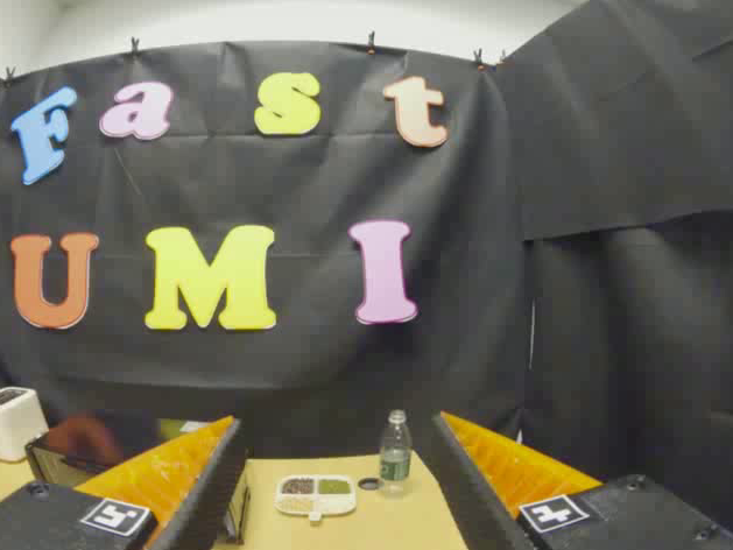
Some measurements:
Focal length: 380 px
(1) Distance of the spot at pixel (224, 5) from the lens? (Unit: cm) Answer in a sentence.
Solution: The distance between the lens and the spot at pixel (224, 5) is 105.5 cm.
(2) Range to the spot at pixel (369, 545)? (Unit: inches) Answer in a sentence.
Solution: Relative to the camera, the spot at pixel (369, 545) sits at a depth of 18.6 in.
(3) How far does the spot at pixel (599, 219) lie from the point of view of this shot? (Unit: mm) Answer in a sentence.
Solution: The distance from the camera to the spot at pixel (599, 219) is 762 mm.
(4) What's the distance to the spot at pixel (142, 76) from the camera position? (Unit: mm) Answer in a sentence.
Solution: Seen from the camera, the spot at pixel (142, 76) lies at a depth of 899 mm.
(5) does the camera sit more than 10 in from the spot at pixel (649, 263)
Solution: Yes
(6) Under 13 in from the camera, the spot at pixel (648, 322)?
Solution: No
